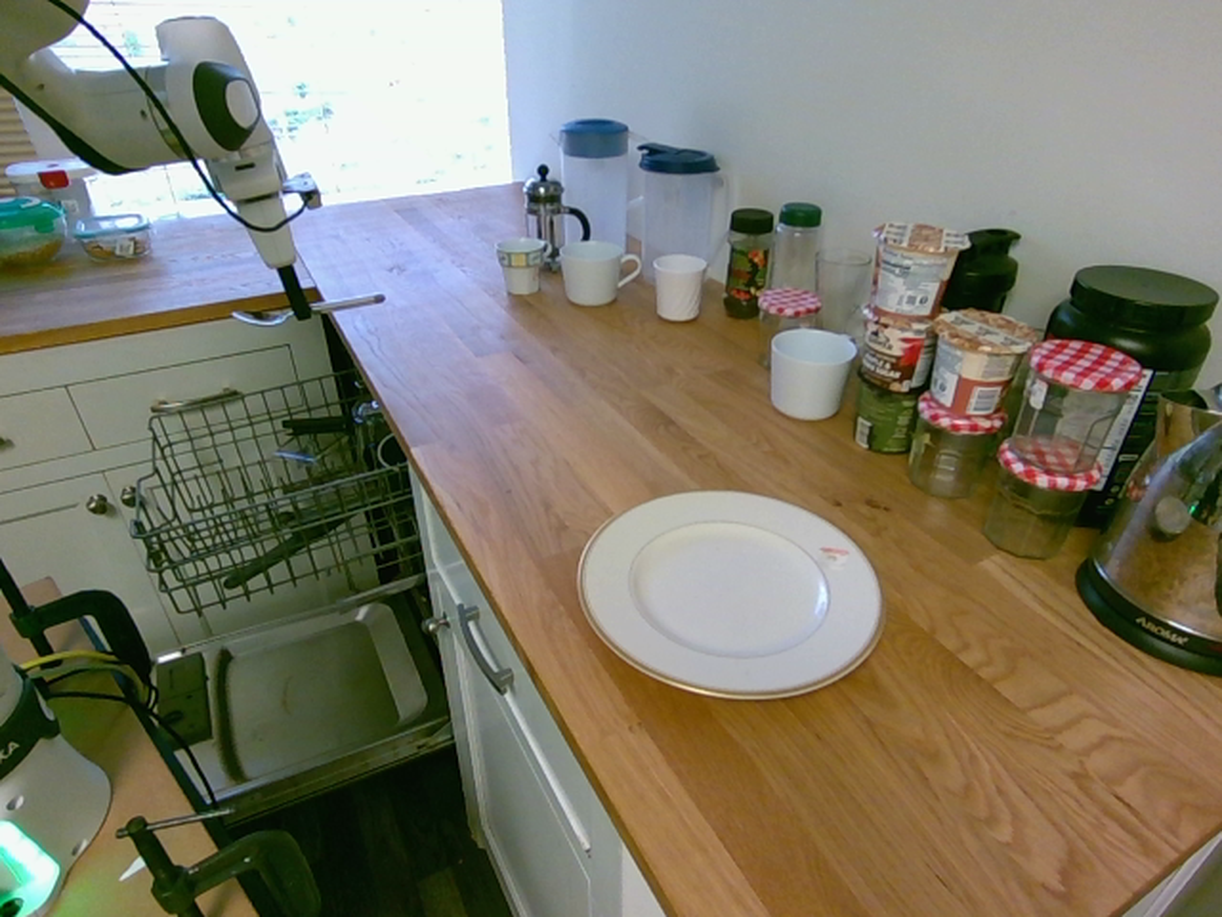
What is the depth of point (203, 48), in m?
0.76
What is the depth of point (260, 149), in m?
0.85
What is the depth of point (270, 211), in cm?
83.3
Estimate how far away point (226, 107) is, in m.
0.74
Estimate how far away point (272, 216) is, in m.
0.83
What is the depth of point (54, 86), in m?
0.67
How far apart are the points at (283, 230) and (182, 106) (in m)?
0.15
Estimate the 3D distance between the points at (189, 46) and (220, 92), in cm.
6.5
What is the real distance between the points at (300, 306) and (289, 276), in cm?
4.6
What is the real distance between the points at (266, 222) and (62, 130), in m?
0.19
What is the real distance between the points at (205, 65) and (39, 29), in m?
0.19
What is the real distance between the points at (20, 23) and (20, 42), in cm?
3.7
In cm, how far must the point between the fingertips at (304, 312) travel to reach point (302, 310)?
1.3
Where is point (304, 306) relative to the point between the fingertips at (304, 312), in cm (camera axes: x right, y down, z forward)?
0.6, -0.5, -1.5
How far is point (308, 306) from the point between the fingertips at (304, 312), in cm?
1.7
